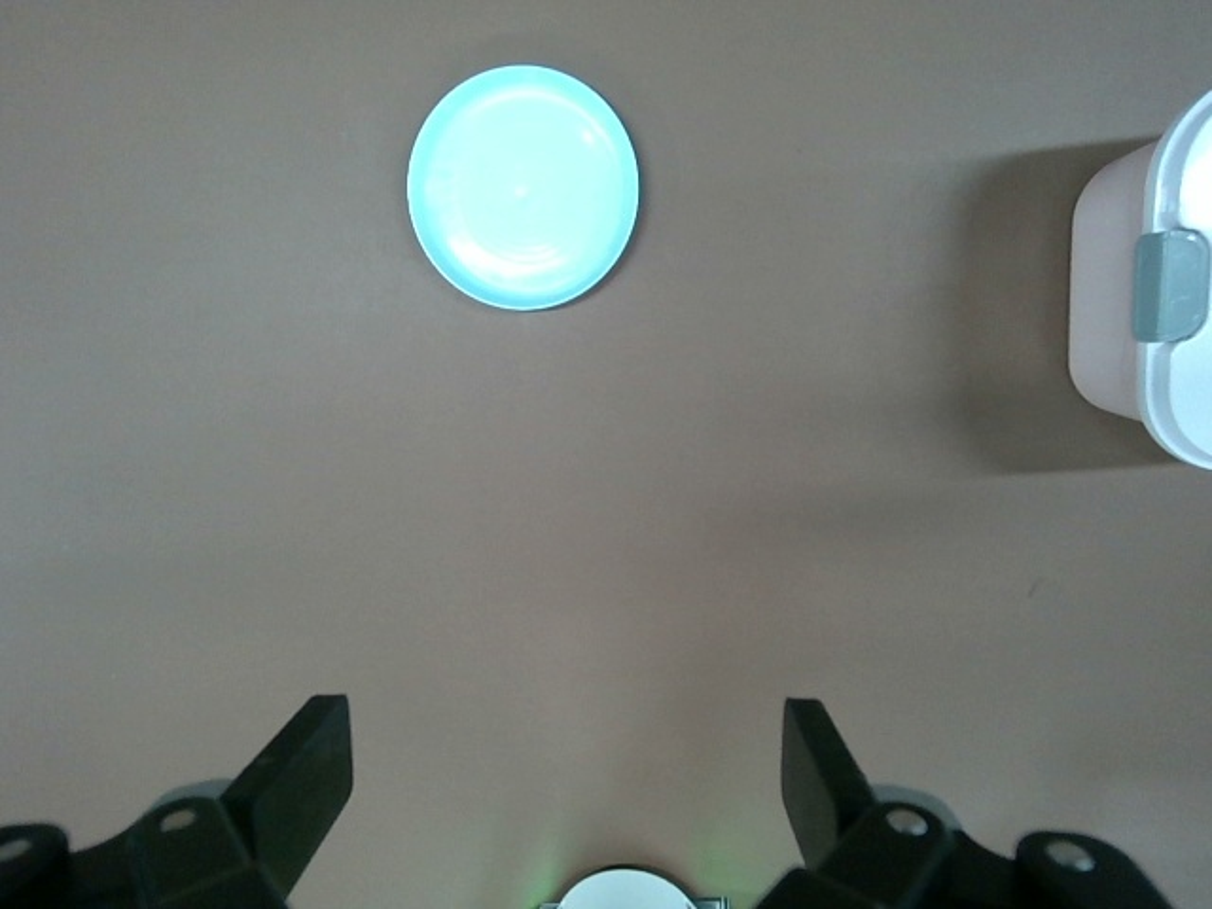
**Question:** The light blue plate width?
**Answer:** 7.2 inches.

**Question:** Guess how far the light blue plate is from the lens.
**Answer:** 23.2 inches.

